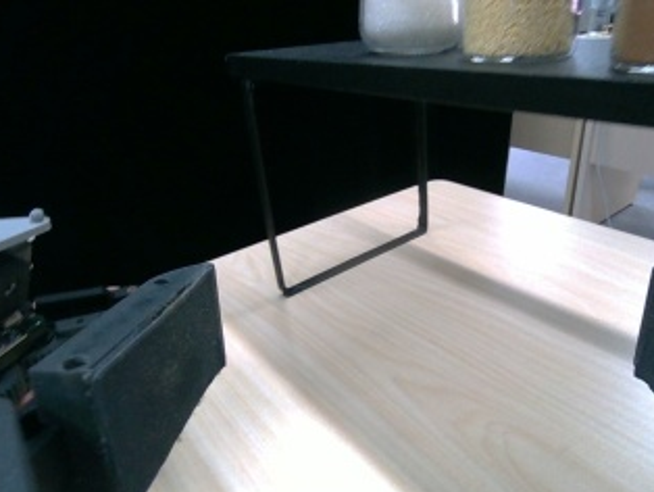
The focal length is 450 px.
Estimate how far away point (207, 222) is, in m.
1.287
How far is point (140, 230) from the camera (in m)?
1.198
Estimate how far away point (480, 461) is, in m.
0.273
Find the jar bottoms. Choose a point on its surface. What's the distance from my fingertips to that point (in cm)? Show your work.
Where the fingertips would meet: pixel (420, 277), depth ~ 11.2 cm
Jar bottoms: pixel (521, 28), depth ~ 20.8 cm
Ahead = object depth - fingertip depth = 20.8 - 11.2 = 9.6 cm
Right of the fingertips ~ 5.4 cm
Down from the fingertips ~ -10.9 cm
Total distance = sqrt(ahead**2 + right**2 + down**2) = sqrt(9.6**2 + 5.4**2 + (-10.9)**2) = 15.5 cm
